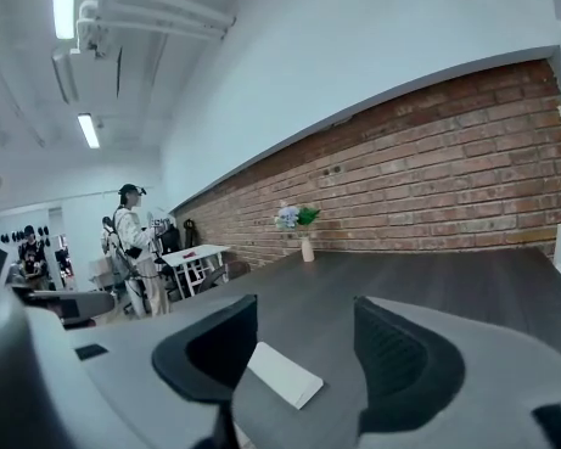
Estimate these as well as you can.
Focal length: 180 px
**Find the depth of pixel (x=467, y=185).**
I'd estimate 47.2 cm.

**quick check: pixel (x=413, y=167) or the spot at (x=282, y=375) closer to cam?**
The spot at (x=282, y=375) is closer.

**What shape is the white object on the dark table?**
It is a flat, elongated rectangular block.

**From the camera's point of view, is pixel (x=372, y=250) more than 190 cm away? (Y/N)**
N.

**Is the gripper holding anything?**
No, its jaws are open and it isn't holding anything.

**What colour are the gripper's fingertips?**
Black

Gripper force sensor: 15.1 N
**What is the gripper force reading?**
15.1 N

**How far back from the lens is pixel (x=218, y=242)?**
Roughly 228.1 cm.

